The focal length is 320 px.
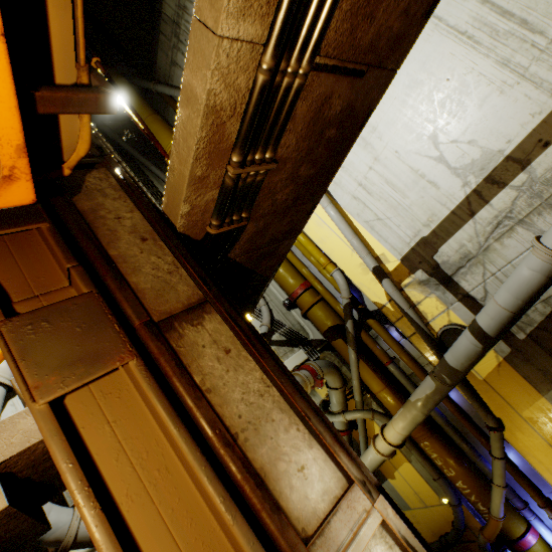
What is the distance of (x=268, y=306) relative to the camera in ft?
31.5

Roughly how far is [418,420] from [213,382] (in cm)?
689

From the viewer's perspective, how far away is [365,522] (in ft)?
5.15

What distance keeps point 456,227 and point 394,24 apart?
4.95 metres

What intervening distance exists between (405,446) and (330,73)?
976 cm

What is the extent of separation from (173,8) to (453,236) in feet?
34.1

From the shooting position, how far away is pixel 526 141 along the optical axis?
545cm

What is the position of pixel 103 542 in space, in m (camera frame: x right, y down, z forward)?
(-0.65, 1.00, 1.13)

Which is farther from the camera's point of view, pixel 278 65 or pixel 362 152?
pixel 362 152

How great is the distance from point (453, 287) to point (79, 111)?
7.16 meters

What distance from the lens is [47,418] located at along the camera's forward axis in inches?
51.6

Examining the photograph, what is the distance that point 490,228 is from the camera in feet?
20.1

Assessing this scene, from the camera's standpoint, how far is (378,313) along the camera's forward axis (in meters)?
8.85

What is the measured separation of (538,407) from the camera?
6473mm

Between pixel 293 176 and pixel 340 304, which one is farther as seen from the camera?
pixel 340 304

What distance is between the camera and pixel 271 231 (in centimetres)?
365

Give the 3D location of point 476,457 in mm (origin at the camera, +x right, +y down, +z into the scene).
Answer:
(4823, 4419, 7762)

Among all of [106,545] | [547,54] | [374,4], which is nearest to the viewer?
[106,545]

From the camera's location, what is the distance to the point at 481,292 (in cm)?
656

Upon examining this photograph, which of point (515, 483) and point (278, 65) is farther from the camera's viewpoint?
point (515, 483)

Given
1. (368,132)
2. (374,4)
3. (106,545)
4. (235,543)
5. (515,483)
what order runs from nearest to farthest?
(106,545) < (235,543) < (374,4) < (368,132) < (515,483)

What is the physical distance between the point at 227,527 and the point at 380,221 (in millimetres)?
7105

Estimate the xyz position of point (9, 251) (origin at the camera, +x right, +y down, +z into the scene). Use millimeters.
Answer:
(-1617, -142, 1899)
